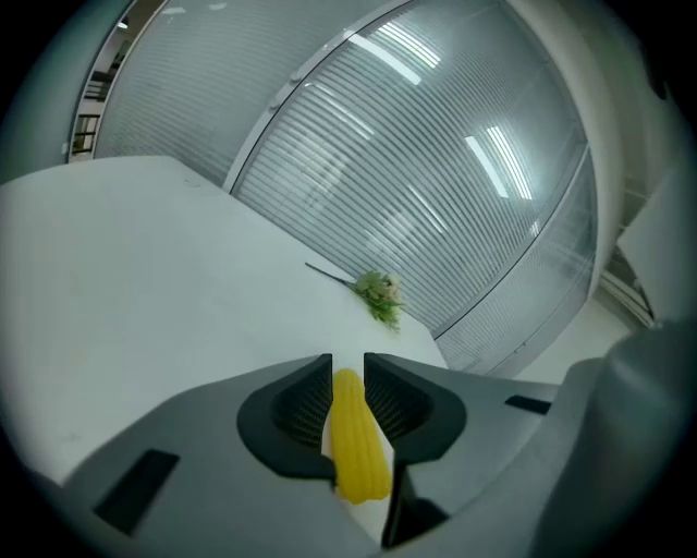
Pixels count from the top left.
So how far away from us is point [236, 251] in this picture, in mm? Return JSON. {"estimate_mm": 267}
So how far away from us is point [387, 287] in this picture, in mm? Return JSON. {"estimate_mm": 460}
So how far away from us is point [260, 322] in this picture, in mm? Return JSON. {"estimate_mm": 205}
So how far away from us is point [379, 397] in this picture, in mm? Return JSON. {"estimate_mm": 90}
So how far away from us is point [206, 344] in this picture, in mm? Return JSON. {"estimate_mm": 135}
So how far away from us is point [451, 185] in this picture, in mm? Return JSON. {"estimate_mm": 439}
